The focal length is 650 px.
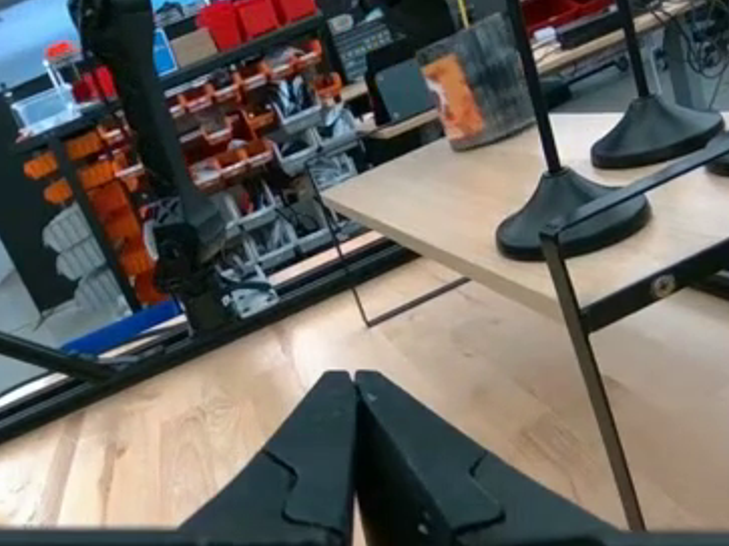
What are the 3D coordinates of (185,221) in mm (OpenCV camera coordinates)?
(-199, -57, 700)

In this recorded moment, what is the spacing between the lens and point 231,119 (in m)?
2.36

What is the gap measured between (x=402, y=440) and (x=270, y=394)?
0.55 metres

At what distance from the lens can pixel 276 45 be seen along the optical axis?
2.29 metres

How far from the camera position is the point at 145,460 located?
56.4cm

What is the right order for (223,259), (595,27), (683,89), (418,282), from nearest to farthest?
1. (418,282)
2. (223,259)
3. (595,27)
4. (683,89)

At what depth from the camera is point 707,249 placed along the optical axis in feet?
0.87

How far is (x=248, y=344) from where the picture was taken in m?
0.73

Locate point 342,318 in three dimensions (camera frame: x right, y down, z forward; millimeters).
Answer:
(-27, 50, 717)

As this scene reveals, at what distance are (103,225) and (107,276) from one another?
0.874 ft

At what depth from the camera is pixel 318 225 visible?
8.159ft

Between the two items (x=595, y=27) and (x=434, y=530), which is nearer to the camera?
(x=434, y=530)

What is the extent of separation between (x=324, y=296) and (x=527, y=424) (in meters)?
0.38

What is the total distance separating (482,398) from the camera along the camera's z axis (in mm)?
488

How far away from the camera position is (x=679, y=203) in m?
0.32

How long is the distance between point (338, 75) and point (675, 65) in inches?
59.38

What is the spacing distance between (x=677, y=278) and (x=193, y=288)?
0.58m

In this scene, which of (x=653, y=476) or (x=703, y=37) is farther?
(x=703, y=37)

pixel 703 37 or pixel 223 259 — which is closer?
pixel 223 259

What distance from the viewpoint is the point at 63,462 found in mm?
613

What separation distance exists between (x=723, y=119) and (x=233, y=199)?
2093mm

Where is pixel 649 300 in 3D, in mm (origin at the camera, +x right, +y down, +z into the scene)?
(107, 10, 260)

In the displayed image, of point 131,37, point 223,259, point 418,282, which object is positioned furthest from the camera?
point 223,259
